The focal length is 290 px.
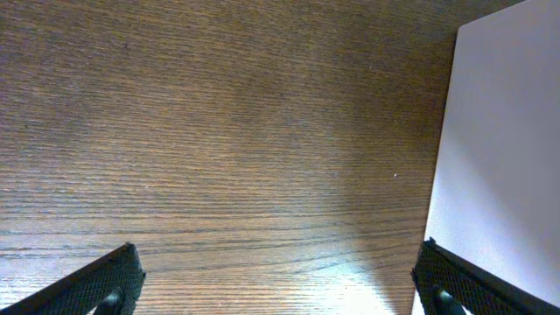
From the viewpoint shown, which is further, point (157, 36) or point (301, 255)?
point (301, 255)

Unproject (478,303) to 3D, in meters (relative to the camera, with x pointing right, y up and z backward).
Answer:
(0.046, -0.034, -0.066)

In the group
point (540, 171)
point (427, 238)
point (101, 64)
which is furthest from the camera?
point (427, 238)

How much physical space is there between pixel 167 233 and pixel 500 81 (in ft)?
0.579

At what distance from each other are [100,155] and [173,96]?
0.147 ft

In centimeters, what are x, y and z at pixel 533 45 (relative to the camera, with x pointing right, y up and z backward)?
(10.4, 4.6, -11.6)

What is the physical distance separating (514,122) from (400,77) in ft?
0.191

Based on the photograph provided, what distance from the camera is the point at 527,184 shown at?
11.5 centimetres

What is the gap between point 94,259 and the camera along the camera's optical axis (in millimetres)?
140

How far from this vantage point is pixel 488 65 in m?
0.137

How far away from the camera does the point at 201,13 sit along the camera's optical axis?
0.445 ft

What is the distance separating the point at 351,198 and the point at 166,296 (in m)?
0.113

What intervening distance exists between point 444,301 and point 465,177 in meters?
0.086

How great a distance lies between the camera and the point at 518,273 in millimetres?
114

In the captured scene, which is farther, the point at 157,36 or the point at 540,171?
the point at 157,36

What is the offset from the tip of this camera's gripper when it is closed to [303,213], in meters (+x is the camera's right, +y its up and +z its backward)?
(0.013, 0.003, -0.062)

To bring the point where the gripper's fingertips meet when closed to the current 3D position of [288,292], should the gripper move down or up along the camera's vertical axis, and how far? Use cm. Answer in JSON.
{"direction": "down", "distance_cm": 4.3}

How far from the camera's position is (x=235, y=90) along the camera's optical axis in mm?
143

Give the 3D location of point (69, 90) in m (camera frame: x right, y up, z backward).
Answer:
(-0.097, 0.031, -0.129)

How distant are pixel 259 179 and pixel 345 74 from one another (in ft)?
0.238

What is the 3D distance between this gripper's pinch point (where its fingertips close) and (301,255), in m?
0.070

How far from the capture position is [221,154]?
146mm

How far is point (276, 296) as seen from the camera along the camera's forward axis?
161mm

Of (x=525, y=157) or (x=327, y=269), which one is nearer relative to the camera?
(x=525, y=157)

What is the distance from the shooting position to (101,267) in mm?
76

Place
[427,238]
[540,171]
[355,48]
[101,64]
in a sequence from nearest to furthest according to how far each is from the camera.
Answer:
1. [540,171]
2. [101,64]
3. [355,48]
4. [427,238]

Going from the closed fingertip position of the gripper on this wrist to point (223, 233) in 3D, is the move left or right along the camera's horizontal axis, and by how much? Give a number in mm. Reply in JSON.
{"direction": "left", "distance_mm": 30}
